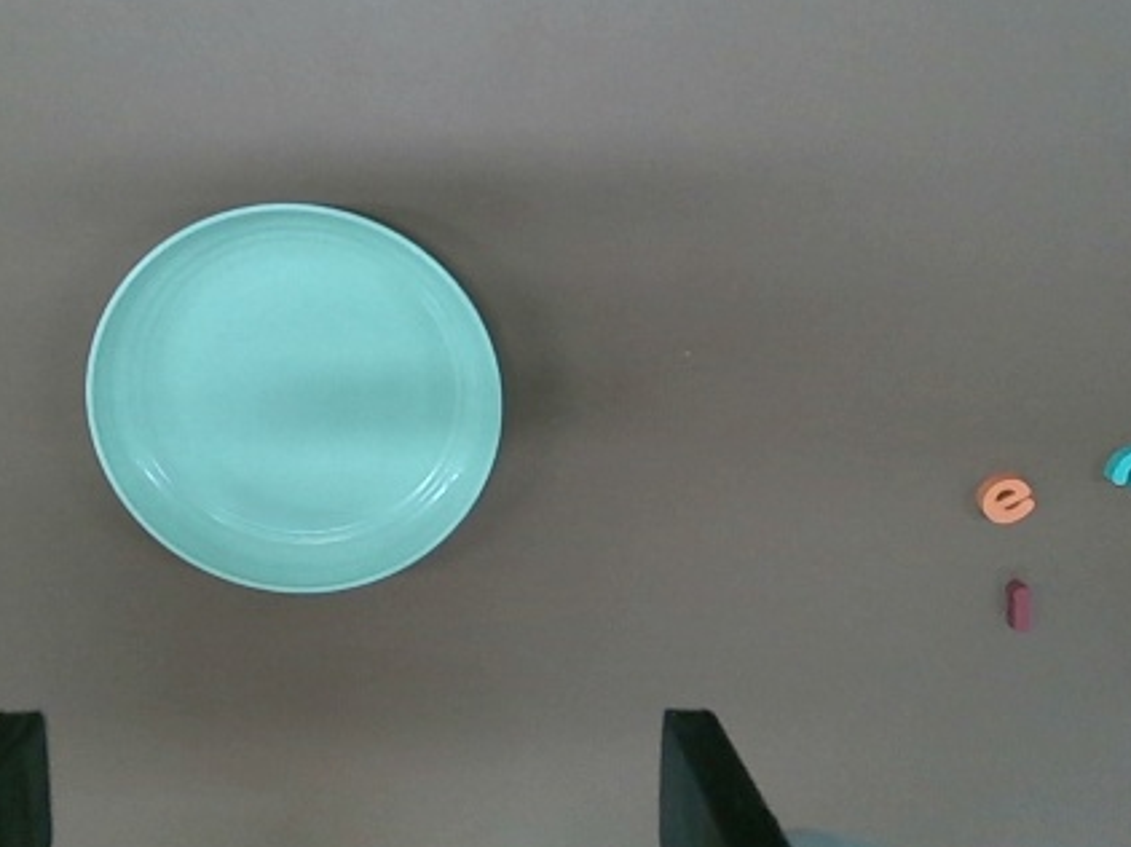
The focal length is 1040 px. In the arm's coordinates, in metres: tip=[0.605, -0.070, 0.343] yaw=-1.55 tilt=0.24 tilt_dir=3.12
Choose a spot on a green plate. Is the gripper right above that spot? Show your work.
Green plate: at (293, 371)
Going straight down, the gripper lands at: (406, 246)
Error right in the image ≈ -0.056 m
Error up in the image ≈ -0.067 m
Image right, in the arm's axes = (cos(yaw), sin(yaw)) = (cos(-1.55), sin(-1.55)) = (0.021, -1.000)
Image up, in the arm's axes = (-sin(yaw), cos(yaw)) = (1.000, 0.021)
Move = error right · image right + error up · image up = -0.056 · (0.021, -1.000) + (-0.067) · (1.000, 0.021) = (-0.068, 0.055) m
Target = tip + move = (0.605, -0.070) + (-0.068, 0.055) = (0.537, -0.015) m
Length of the move = √((-0.068)² + 0.055²) = 0.087 m
Lined up (within 0.02 m)? 0.087 ≥ 0.02, so no
